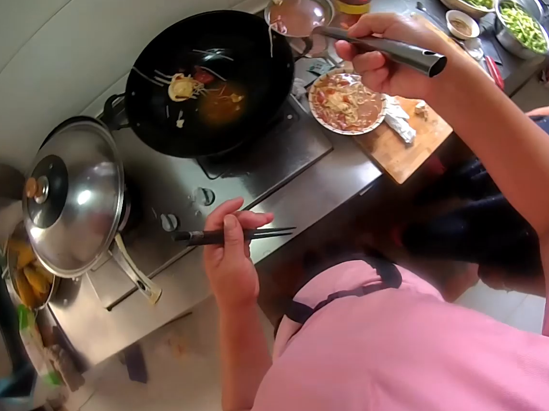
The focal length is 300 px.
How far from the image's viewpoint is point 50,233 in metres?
0.505

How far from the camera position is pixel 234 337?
33.8 centimetres

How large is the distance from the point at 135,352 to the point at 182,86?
1.352 metres

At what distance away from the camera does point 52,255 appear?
51.5cm

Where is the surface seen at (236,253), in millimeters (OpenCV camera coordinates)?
(-42, 53, 319)

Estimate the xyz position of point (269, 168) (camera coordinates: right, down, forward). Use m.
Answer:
(-0.011, -0.087, 0.686)

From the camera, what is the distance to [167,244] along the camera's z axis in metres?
0.778

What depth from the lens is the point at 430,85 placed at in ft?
0.715

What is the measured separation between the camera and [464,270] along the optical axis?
4.015ft

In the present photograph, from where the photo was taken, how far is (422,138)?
64.7cm

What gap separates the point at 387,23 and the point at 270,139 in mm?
489

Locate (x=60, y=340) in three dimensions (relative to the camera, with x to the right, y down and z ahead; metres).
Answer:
(-0.646, 0.403, 0.638)

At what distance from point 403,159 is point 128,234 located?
72.7cm

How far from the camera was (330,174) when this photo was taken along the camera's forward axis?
26.68 inches

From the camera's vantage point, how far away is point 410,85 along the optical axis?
23.2 centimetres
